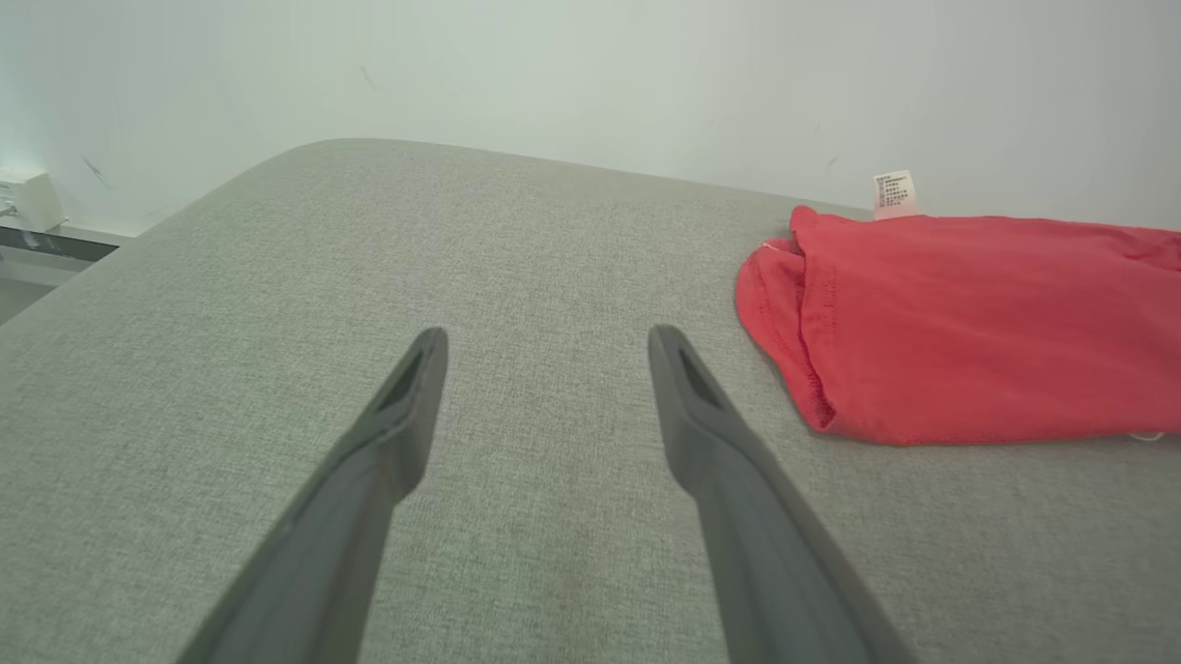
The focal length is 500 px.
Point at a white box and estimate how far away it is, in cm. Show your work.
Location: (18, 189)
Endpoints: (10, 169), (37, 231)
Size in the image = √((37 − 10)² + (231 − 169)²) = 68 px
Physical size ≈ 9.8 cm
Depth = focal length × physical size / size in the image = 500 × 9.8 / 68 = 72.1 cm
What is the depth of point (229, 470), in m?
0.192
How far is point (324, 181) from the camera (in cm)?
38.5
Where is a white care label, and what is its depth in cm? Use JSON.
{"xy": [897, 201], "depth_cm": 33.4}
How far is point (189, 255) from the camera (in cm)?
30.1
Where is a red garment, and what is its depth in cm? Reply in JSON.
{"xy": [957, 330], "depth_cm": 25.0}
